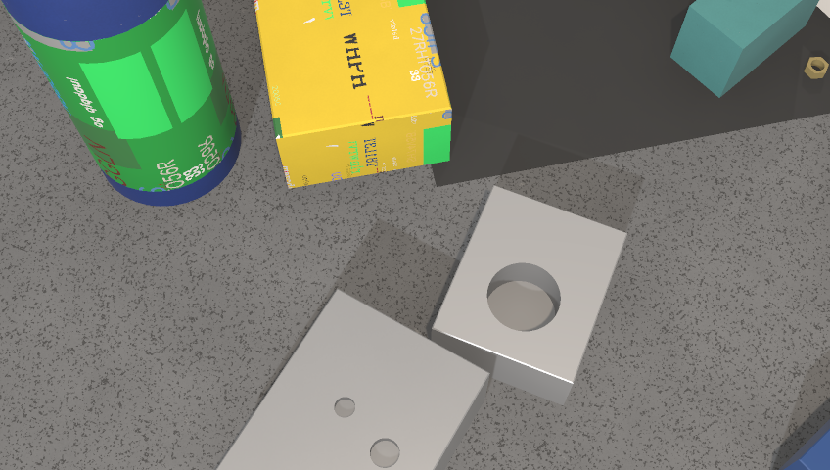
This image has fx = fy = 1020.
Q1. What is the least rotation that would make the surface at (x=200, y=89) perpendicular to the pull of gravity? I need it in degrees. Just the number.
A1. 90

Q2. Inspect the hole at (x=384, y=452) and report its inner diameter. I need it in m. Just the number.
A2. 0.01

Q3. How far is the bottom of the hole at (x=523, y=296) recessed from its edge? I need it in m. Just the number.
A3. 0.02

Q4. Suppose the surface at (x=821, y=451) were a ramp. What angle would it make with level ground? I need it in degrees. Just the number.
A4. 0

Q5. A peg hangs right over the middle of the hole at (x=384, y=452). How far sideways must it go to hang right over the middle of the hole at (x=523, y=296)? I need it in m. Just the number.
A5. 0.09

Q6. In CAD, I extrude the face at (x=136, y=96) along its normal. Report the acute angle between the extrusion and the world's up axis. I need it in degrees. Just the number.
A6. 90

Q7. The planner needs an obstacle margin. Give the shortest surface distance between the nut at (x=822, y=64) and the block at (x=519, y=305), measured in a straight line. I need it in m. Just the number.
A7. 0.15

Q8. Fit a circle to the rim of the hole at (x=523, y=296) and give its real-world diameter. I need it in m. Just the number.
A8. 0.03

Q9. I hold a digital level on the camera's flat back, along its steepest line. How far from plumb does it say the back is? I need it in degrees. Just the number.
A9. 65

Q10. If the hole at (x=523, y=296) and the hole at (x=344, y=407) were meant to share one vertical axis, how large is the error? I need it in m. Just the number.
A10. 0.09

